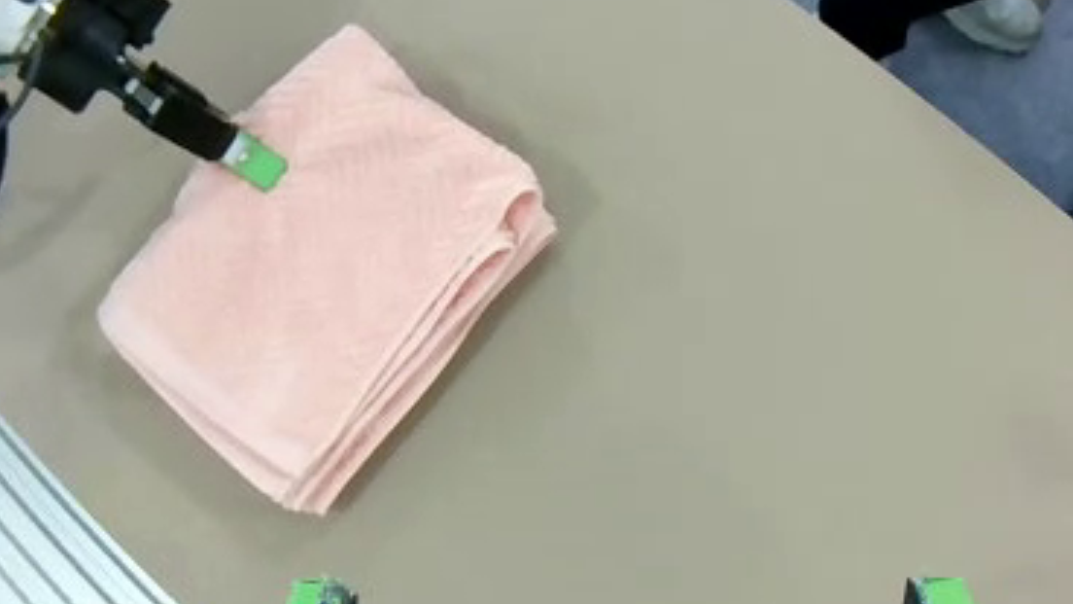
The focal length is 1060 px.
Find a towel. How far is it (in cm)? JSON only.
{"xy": [342, 261], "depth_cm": 64.3}
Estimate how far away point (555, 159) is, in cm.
71.2
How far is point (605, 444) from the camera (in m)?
0.677
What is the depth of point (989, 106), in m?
1.665
